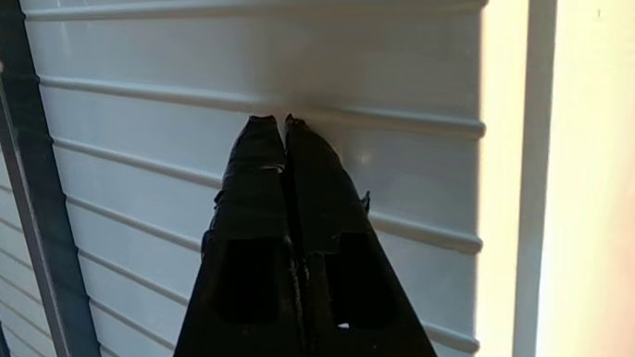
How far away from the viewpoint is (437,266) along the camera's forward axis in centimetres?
13.9

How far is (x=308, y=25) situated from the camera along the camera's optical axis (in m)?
0.14

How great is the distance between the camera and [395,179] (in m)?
0.14

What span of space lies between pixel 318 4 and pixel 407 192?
0.05m

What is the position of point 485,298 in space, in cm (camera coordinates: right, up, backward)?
(3.7, -2.7, -14.1)

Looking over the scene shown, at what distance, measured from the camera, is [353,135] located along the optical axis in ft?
0.45

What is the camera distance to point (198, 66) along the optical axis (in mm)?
164

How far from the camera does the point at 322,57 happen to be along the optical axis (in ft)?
0.45

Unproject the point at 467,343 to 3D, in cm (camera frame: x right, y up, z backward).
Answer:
(3.3, -3.8, -14.3)

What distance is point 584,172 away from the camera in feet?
0.56

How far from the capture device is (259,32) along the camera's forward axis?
0.15 metres

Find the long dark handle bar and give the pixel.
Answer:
[19,140]
